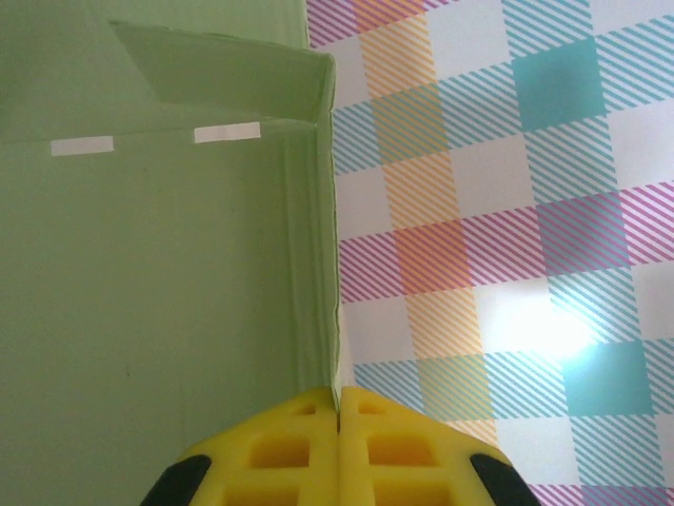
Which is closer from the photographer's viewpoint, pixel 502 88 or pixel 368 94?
pixel 502 88

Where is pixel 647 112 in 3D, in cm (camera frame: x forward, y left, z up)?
(45.6, -35.0, 15.8)

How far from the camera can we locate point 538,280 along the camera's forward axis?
50.4 cm

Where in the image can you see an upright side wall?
(321,232)

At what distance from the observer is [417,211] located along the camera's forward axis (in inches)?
21.25

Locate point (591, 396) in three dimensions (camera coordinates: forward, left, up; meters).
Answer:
(0.497, -0.314, -0.172)

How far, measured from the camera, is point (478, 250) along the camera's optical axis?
521 mm

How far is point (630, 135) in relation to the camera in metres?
0.462

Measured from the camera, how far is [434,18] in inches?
20.23

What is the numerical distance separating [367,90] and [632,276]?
0.393 meters

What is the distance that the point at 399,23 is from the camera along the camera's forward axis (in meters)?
0.526

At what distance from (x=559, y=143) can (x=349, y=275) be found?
0.306m

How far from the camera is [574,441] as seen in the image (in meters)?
0.507

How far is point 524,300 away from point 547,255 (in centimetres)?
6.1

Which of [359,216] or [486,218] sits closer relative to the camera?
[486,218]

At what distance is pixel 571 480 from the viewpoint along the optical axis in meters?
0.512

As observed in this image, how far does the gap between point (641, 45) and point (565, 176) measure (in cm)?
15.7
